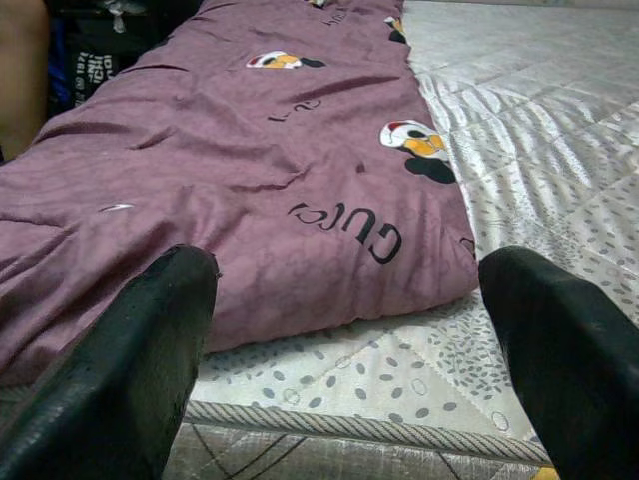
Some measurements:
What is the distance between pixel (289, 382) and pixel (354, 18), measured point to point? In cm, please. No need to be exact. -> 87 centimeters
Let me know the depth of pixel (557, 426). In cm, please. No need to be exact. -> 7 centimeters
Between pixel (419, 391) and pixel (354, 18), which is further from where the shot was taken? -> pixel (354, 18)
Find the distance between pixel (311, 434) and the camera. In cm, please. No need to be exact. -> 23 centimeters
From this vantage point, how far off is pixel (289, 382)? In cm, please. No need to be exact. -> 25 centimeters
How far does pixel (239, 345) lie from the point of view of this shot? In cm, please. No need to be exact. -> 27 centimeters
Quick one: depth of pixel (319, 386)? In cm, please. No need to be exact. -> 25 centimeters
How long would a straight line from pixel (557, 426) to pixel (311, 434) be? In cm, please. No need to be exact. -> 19 centimeters
